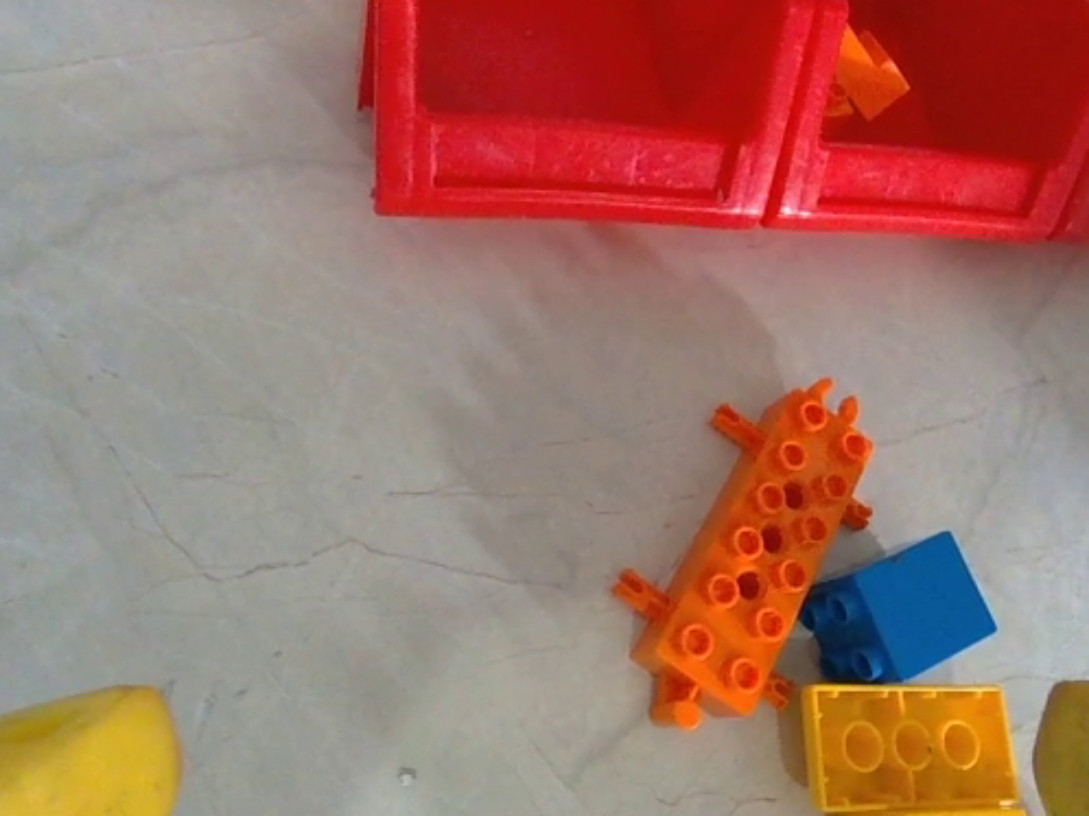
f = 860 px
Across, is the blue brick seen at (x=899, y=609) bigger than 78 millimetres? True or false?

false

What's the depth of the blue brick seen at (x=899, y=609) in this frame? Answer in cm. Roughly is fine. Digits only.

24

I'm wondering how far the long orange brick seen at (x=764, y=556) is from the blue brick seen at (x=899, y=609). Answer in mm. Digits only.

39

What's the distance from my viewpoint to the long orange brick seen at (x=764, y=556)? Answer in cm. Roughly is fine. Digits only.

25

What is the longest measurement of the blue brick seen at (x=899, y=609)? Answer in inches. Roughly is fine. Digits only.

2

